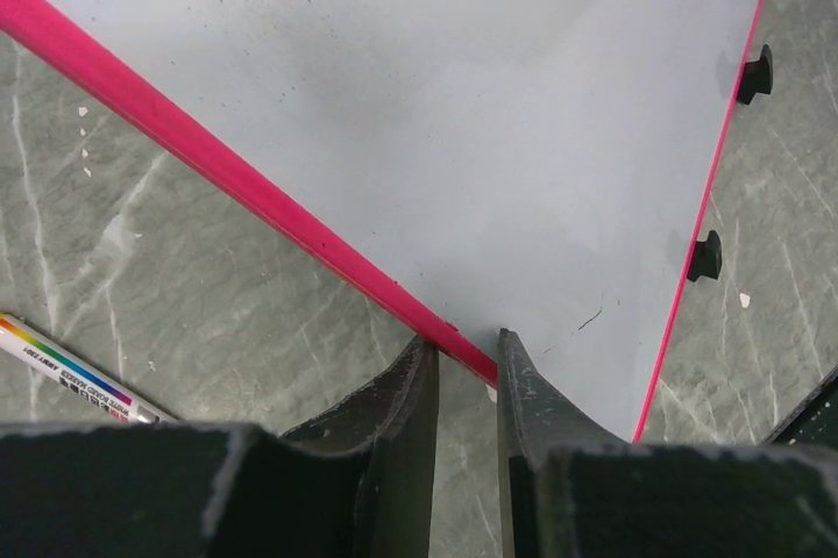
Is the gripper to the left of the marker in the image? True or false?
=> false
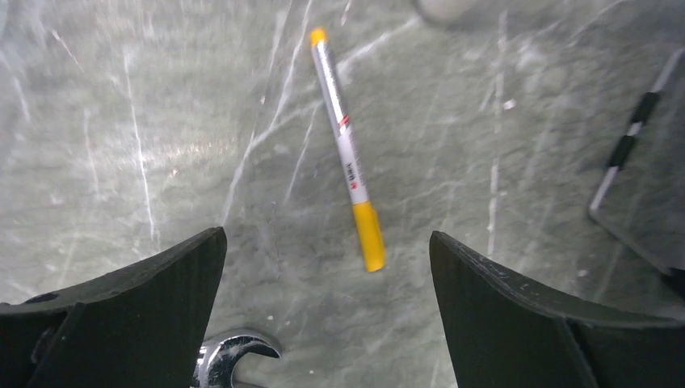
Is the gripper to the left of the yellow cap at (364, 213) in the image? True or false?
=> true
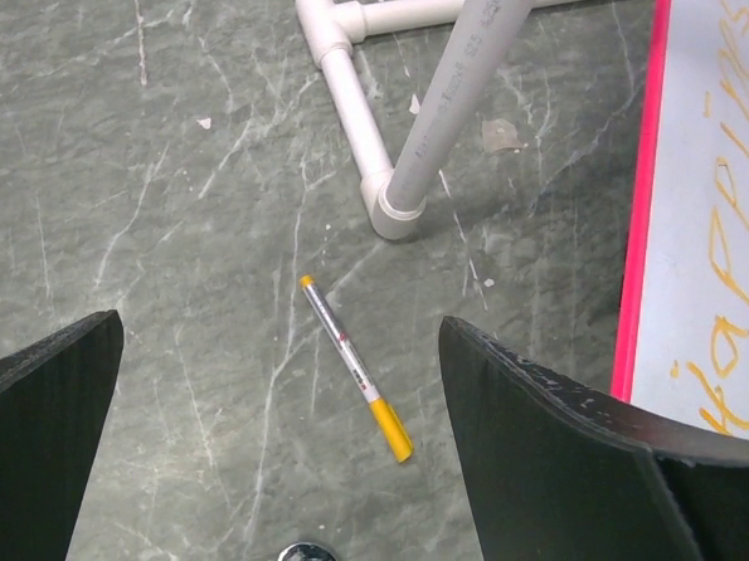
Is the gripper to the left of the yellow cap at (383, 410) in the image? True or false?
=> true
